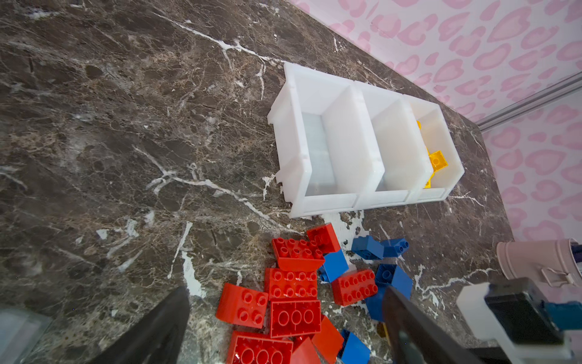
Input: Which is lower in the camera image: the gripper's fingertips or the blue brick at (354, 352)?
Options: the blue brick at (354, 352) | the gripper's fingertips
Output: the blue brick at (354, 352)
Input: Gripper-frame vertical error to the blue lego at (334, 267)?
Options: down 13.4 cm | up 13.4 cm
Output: down 13.4 cm
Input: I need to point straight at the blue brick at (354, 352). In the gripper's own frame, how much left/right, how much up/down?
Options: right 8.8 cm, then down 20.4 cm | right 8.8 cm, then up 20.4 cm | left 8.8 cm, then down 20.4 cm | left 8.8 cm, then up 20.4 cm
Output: right 8.8 cm, then down 20.4 cm
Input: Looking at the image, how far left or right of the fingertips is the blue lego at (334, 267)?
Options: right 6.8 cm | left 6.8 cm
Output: right 6.8 cm
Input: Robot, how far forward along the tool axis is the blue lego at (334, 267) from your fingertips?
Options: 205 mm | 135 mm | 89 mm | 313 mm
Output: 135 mm
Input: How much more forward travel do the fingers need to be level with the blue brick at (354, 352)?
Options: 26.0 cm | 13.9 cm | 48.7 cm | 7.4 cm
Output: 7.4 cm
